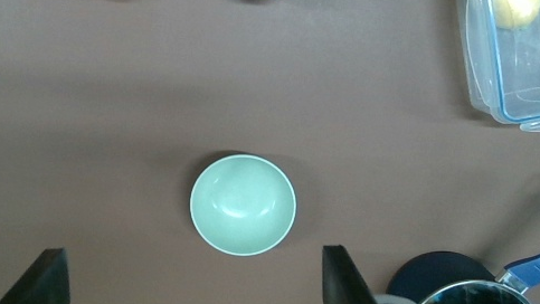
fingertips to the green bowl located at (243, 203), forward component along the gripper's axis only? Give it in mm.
422 mm or so.

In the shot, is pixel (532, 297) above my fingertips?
No.

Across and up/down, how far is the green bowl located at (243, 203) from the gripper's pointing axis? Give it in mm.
You'd move 40 mm right and 142 mm down.

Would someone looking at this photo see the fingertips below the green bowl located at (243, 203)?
Yes.

